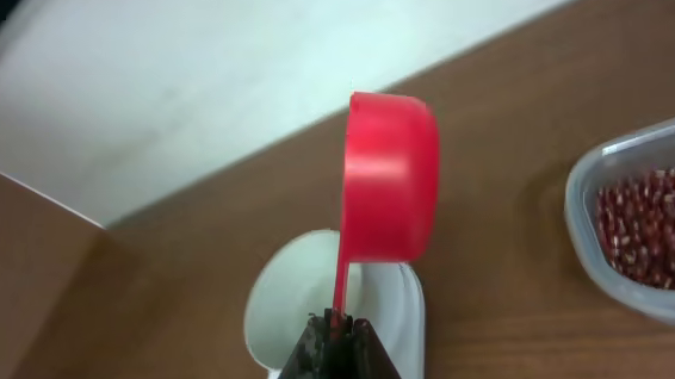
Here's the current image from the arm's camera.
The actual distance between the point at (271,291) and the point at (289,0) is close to 38.3 centimeters.
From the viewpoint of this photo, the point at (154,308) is 60.9 centimeters away.
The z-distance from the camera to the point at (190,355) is 48.6 centimeters.
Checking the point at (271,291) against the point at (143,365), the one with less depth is the point at (271,291).
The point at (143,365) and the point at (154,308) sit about 9.7 centimeters from each other.
